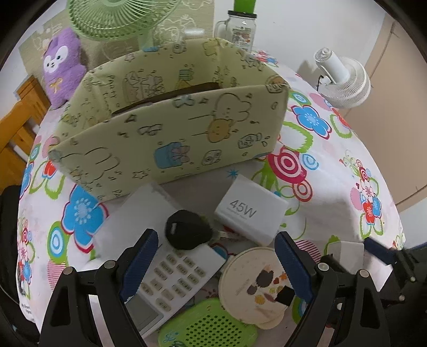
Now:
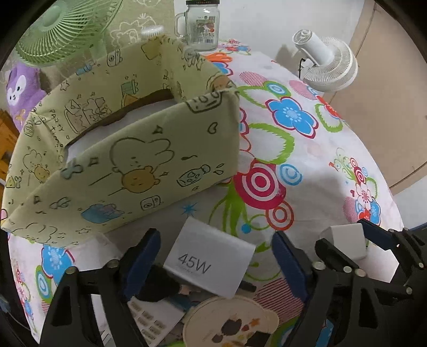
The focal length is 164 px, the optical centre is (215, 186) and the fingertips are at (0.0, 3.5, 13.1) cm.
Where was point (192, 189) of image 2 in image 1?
[242, 154]
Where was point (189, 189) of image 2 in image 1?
[240, 153]
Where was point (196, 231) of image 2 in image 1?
[245, 183]
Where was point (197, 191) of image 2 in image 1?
[243, 159]
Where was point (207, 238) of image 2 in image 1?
[254, 189]
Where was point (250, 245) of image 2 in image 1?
[285, 200]
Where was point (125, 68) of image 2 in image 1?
[186, 57]
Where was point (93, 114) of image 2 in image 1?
[149, 89]
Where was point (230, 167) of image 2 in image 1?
[272, 142]
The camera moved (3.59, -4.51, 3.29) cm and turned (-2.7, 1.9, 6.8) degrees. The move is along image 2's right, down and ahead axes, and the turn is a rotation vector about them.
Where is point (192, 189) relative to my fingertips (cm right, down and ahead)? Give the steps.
Match in image 1: (242, 154)
Lens distortion: small
Without the rotation = (242, 154) rotated by (2.7, -1.9, -6.8) degrees = (232, 143)
Disparity in y = 143 - 189 = -46 px
Pixels from centre = 143 - 186 = -43 px
Depth = (focal length × move down - pixels from centre × move ahead) / disparity = (164 × (-4.51) - (-43) × 3.29) / (-46) = (-739.64 - (-141.47)) / (-46) = -598.17 / (-46) = 13.0 cm
Right of the camera = (x - centre x) × depth / focal length = (192 - 215) × 13.0 / 164 = -1.8 cm
Down from the camera = (y - centre y) × depth / focal length = (189 - 186) × 13.0 / 164 = 0.2 cm
From the fingertips = (right, down, depth) - fingertips = (-1.8, 0.2, 13.0) - (0.0, 3.5, 13.1) = (-1.8, -3.3, -0.1) cm
Would the fingertips close on that exact spot? no
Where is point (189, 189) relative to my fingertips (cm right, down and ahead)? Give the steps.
Match in image 1: (240, 153)
Lens distortion: small
Without the rotation = (240, 153) rotated by (2.7, -1.9, -6.8) degrees = (230, 143)
Disparity in y = 143 - 189 = -46 px
Pixels from centre = 143 - 186 = -43 px
Depth = (focal length × move down - pixels from centre × move ahead) / disparity = (164 × (-4.51) - (-43) × 3.29) / (-46) = (-739.64 - (-141.47)) / (-46) = -598.17 / (-46) = 13.0 cm
Right of the camera = (x - centre x) × depth / focal length = (189 - 215) × 13.0 / 164 = -2.1 cm
Down from the camera = (y - centre y) × depth / focal length = (189 - 186) × 13.0 / 164 = 0.2 cm
From the fingertips = (right, down, depth) - fingertips = (-2.1, 0.2, 13.0) - (0.0, 3.5, 13.1) = (-2.1, -3.3, -0.1) cm
Would the fingertips close on that exact spot? no
